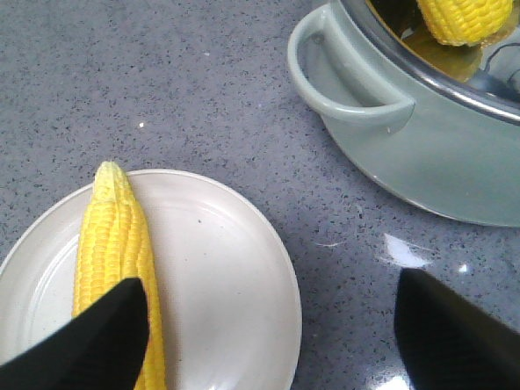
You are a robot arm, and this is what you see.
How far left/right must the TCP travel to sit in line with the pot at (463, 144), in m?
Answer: Right: 0.092 m.
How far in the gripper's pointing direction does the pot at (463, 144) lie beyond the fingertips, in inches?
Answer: 4.0 in.
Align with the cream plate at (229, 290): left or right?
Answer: Left.
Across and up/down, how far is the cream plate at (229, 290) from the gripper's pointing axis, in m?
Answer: Left: 0.027 m; down: 0.093 m.
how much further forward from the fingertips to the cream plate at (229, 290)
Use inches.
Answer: 5.6 in.
